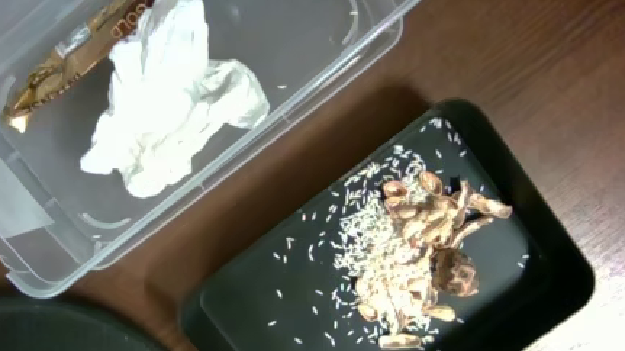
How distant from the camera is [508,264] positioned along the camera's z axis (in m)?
0.385

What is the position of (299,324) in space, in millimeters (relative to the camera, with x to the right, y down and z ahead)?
(-11, 122, 380)

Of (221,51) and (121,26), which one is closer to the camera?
(121,26)

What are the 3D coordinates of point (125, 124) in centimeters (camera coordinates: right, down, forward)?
(-13.0, -3.6, 32.2)

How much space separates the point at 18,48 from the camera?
366mm

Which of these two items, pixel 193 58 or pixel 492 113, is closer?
pixel 193 58

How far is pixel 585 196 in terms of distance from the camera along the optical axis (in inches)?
15.38

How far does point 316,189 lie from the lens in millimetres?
382

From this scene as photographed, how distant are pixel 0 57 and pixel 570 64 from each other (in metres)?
0.450

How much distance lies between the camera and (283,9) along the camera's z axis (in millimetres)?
376

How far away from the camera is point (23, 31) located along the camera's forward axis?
35.7 centimetres

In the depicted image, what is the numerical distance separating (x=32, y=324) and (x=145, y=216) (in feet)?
0.480

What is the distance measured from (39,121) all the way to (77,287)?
0.140 m

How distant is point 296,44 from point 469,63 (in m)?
0.136

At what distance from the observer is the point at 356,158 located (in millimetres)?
383

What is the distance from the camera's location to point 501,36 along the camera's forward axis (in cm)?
38.6

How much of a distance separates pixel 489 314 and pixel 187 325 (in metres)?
0.247

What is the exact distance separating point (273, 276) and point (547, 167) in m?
0.236

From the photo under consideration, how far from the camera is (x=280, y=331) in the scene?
380 millimetres

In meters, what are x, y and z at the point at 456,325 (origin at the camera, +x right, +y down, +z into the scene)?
(0.116, 0.122, 0.384)
